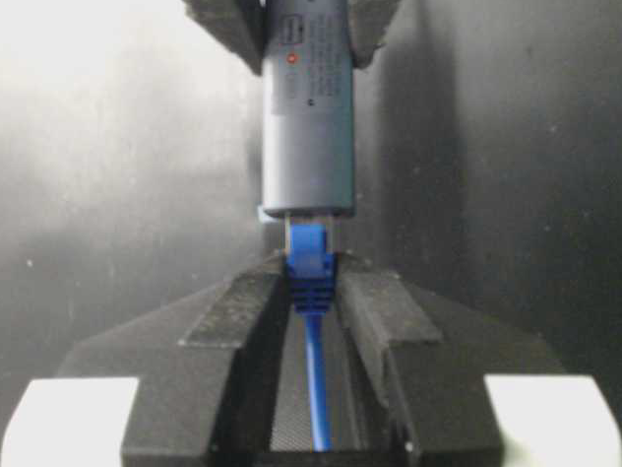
The spot at pixel column 178, row 265 appears at a camera distance of 23 centimeters.
The depth at the spot at pixel column 539, row 257 is 22 centimeters.
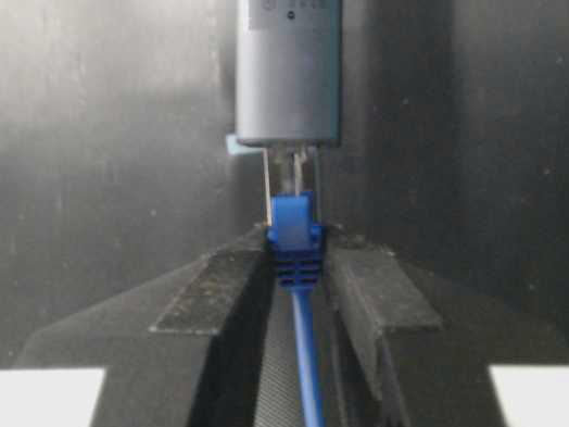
The spot at pixel column 541, row 259 appears at a camera distance of 21 centimeters.
The depth at the spot at pixel column 9, row 30 is 23 centimeters.
